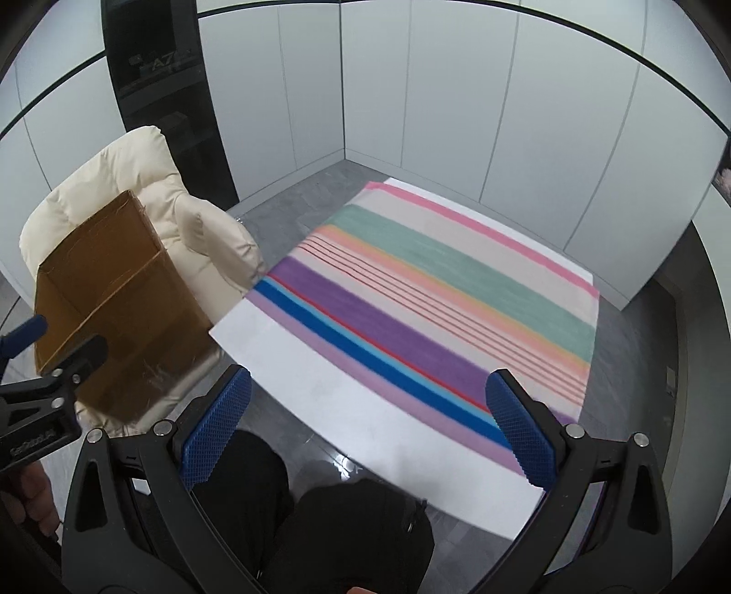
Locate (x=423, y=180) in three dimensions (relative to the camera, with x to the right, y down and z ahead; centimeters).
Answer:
(29.5, -56.3, 138.0)

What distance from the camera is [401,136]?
4.194ft

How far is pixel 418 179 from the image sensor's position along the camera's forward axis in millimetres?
1398

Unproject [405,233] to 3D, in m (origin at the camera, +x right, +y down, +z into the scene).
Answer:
(0.074, -0.106, 0.533)

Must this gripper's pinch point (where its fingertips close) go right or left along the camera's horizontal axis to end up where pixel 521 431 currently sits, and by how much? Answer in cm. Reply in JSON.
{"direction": "right", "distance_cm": 4.9}

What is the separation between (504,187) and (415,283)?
930 mm

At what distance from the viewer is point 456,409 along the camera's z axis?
33.0cm

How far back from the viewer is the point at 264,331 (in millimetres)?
401

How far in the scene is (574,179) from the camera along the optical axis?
81.8 centimetres

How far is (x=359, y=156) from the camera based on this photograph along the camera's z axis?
1.564 m

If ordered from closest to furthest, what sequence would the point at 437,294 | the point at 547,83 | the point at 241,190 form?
1. the point at 437,294
2. the point at 547,83
3. the point at 241,190

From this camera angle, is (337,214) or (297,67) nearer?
(337,214)

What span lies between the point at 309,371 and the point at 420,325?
173mm

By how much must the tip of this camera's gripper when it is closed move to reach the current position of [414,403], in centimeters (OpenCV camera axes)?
(6.0, 11.2, 20.8)

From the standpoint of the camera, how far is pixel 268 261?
1112 mm

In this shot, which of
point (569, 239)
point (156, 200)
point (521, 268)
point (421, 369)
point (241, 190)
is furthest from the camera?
point (241, 190)

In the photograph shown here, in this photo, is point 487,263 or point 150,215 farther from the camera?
point 150,215

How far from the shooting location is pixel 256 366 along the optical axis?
368 mm

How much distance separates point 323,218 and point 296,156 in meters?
0.429

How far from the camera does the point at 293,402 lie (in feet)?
1.107

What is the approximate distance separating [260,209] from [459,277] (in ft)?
3.859

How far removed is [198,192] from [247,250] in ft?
2.868

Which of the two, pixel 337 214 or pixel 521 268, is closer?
pixel 521 268

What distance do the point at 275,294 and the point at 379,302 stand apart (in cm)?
16.8

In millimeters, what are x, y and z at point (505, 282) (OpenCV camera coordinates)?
(247, -10, 461)

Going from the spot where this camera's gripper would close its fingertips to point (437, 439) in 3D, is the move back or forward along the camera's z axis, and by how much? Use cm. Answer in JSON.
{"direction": "forward", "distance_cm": 17.8}

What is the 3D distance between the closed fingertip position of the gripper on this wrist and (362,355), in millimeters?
257
